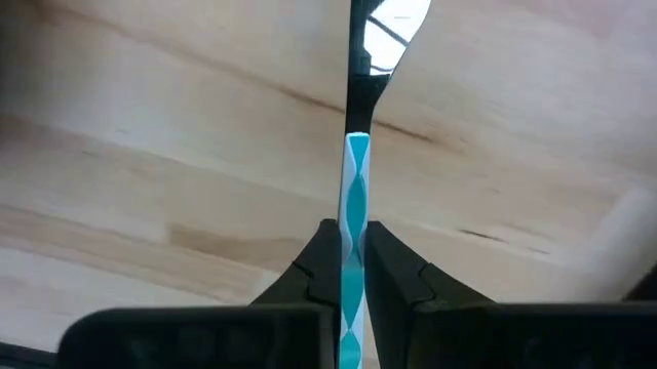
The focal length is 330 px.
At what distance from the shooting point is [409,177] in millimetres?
138

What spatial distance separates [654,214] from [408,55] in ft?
0.430

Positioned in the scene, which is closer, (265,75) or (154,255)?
(265,75)

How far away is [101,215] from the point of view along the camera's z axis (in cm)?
14.9

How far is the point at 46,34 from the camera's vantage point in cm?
11.7

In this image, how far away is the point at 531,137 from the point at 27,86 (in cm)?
19.4

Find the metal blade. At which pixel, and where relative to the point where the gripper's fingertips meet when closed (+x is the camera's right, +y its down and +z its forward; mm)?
[382,25], offset (9, -72, 4)

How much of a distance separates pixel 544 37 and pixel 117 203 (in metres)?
0.180

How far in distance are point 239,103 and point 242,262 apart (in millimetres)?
76

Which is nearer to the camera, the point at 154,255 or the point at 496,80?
the point at 496,80

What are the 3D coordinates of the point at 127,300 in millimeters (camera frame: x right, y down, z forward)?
(-102, 61, 171)

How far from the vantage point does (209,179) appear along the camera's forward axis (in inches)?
5.52

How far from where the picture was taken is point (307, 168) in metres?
0.137

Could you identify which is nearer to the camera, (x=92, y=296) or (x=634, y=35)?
(x=634, y=35)

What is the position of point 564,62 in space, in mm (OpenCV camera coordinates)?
(85, -43, 118)

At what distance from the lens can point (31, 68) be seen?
12.2 cm

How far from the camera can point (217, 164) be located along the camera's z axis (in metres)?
0.137

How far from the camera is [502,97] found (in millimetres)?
124
